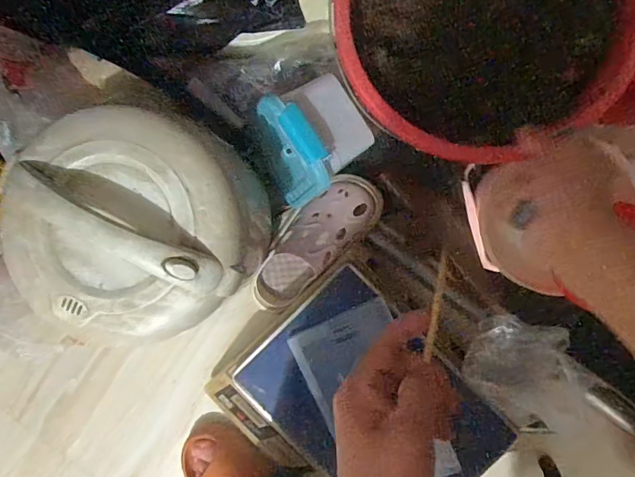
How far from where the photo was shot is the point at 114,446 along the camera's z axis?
2.589 feet

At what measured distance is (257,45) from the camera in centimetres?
61.7

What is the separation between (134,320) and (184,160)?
0.174 meters

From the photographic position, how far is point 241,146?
66.6 cm

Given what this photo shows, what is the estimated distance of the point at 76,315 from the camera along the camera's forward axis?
0.474 metres

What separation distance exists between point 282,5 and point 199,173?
25.5cm

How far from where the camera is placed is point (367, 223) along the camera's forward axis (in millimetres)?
662

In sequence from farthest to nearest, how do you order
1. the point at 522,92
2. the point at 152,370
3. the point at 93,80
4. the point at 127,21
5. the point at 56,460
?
the point at 56,460
the point at 152,370
the point at 93,80
the point at 127,21
the point at 522,92

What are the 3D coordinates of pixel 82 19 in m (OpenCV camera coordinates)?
(-0.283, -0.264, 0.564)

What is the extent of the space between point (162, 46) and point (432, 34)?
33.0 centimetres

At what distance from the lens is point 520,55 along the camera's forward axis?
469 millimetres

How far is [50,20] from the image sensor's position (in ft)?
1.831

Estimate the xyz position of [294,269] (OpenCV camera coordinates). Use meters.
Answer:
(-0.035, 0.046, 0.704)

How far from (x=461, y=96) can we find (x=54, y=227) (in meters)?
0.432

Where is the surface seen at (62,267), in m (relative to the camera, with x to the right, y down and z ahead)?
(-0.264, 0.030, 0.484)

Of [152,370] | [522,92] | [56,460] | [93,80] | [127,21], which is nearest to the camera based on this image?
[522,92]

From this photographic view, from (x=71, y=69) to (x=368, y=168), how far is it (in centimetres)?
43.0

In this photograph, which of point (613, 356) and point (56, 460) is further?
point (56, 460)

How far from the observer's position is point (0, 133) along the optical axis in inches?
22.36

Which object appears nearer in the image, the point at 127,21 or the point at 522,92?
the point at 522,92

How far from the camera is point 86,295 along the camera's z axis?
0.481 metres

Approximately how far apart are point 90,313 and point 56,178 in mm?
144

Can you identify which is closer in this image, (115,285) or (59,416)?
(115,285)
